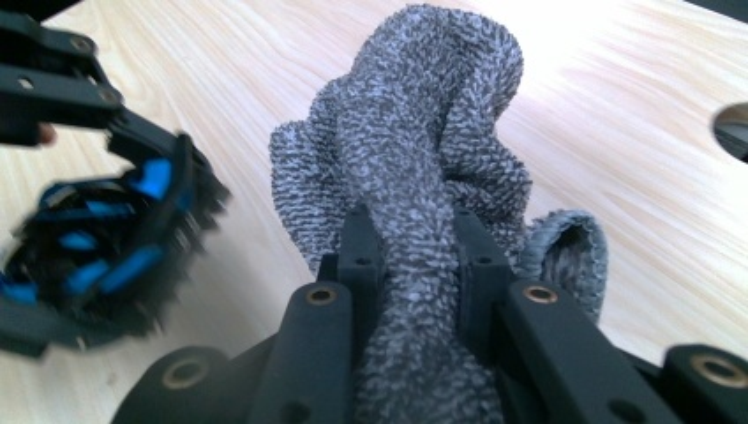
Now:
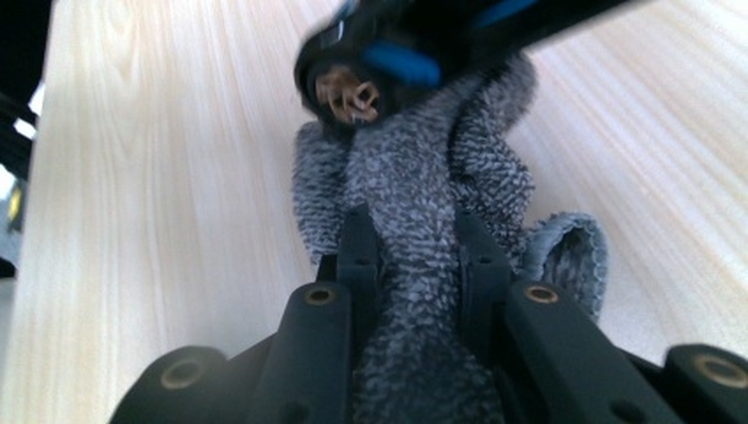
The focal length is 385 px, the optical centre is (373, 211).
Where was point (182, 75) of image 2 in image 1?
out of view
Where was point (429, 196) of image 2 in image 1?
moved
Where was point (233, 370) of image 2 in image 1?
on the gripper
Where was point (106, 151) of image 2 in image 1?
out of view
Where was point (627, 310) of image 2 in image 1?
[284, 269]
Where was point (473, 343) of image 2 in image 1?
on the gripper
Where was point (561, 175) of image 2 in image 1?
[252, 202]
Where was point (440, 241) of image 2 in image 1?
moved
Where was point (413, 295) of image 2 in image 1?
moved
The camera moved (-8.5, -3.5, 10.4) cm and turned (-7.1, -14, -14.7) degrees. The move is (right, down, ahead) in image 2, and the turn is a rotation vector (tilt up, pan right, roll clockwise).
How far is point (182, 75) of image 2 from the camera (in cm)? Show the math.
In image 1: out of view, so can't triangulate
Depth by eye ≈ 24.8 cm
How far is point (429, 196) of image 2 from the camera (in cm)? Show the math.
In image 1: it moved, so can't triangulate
Depth by eye ≈ 9.4 cm
